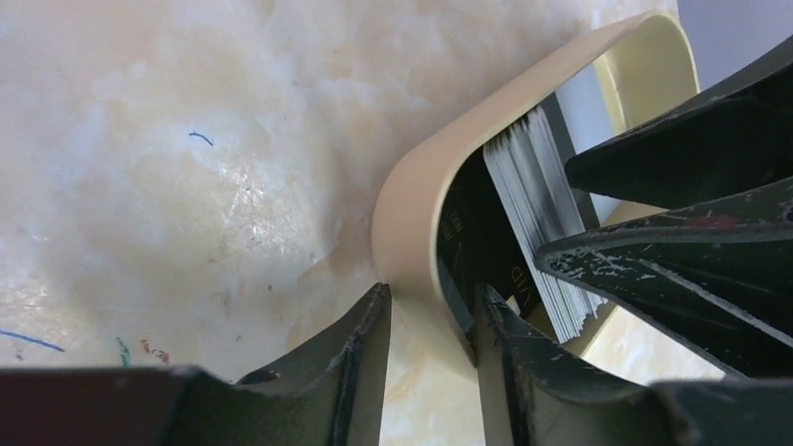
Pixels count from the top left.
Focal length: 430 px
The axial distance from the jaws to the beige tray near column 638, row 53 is 0.141 m.
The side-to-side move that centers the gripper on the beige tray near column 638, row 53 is 0.110 m right.
